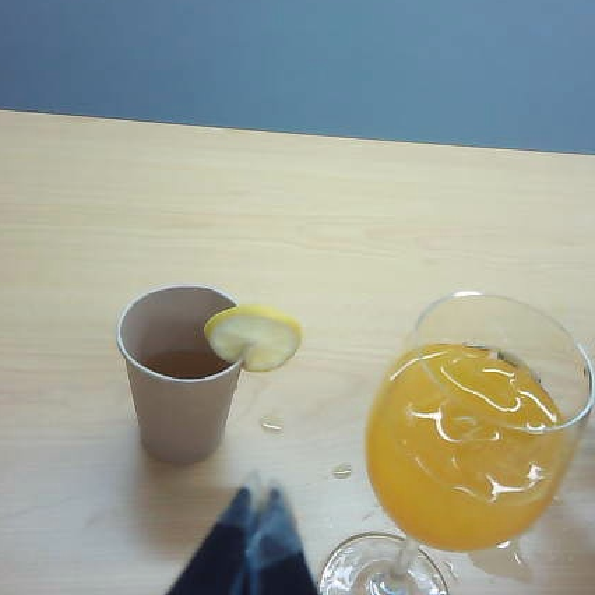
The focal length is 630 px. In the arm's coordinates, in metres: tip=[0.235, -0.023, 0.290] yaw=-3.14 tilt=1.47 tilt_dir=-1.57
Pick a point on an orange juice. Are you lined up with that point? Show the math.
Orange juice: pixel (468, 458)
Going straight down, the gripper lands: below the picture
Error right in the picture ~ 0.076 m
Error up in the picture ~ 0.100 m
Picture right, in the arm's axes = (cos(yaw), sin(yaw)) = (cos(-3.14), sin(-3.14)) = (-1.000, -0.002)
Picture up, in the arm's axes = (-sin(yaw), cos(yaw)) = (0.002, -1.000)
Move = error right * picture right + error up * picture up = 0.076 * (-1.000, -0.002) + 0.100 * (0.002, -1.000) = (-0.076, -0.100) m
Target = tip + move = (0.235, -0.023) + (-0.076, -0.100) = (0.159, -0.123) m
Length of the move = sqrt((-0.076)**2 + (-0.100)**2) = 0.126 m
Lined up (within 0.02 m)? 0.126 >= 0.02, so no
